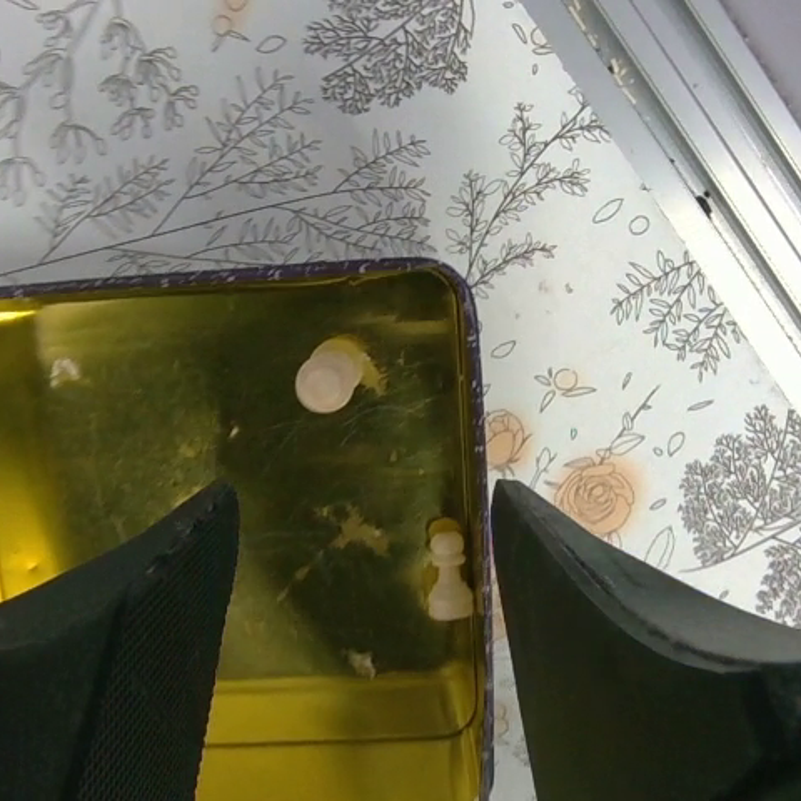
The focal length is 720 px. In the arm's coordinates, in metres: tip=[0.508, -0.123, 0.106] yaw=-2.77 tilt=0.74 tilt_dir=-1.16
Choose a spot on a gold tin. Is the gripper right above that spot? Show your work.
Gold tin: at (70, 399)
Spot straight below the gripper: (380, 424)
Offset right in the picture ≈ -0.105 m
Offset up in the picture ≈ 0.008 m
Picture right, in the arm's axes = (cos(yaw), sin(yaw)) = (cos(-2.77), sin(-2.77)) = (-0.932, -0.363)
Picture up, in the arm's axes = (-sin(yaw), cos(yaw)) = (0.363, -0.932)
Move = offset right × picture right + offset up × picture up = -0.105 × (-0.932, -0.363) + 0.008 × (0.363, -0.932) = (0.101, 0.031) m
Target = tip + move = (0.508, -0.123) + (0.101, 0.031) = (0.609, -0.092) m
Distance to move = √(0.101² + 0.031²) = 0.106 m
Lined up (within 0.02 m)? 0.106 ≥ 0.02, so no
